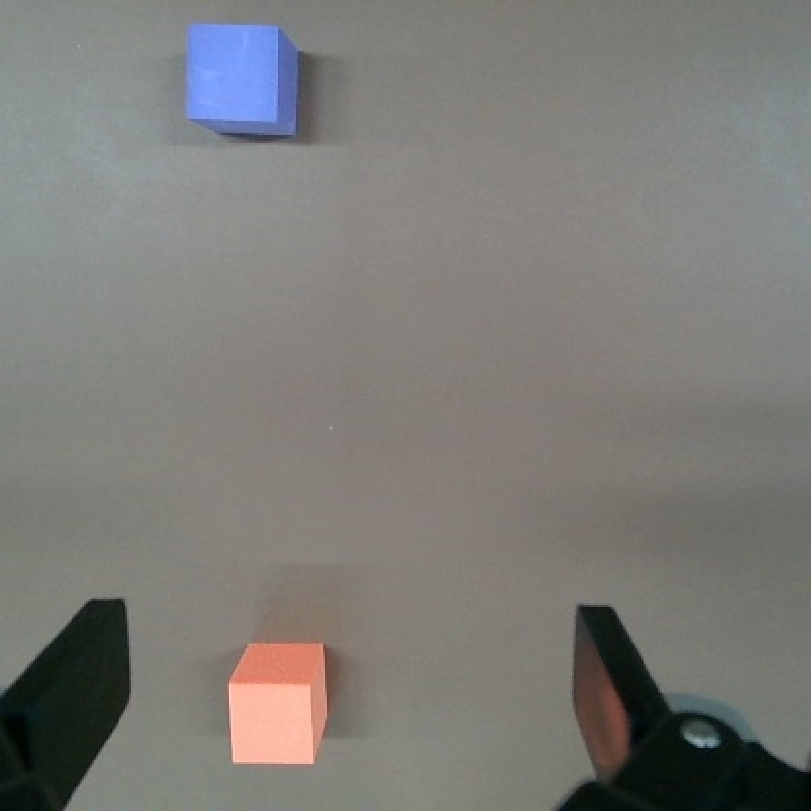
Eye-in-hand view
Gust hitting the orange block located at x=279, y=708 on its centre-facing side: would it move left or right in the photo?
=> left
If the robot was trying to centre the orange block located at x=279, y=708, did its aim overshoot to the right?
=> yes
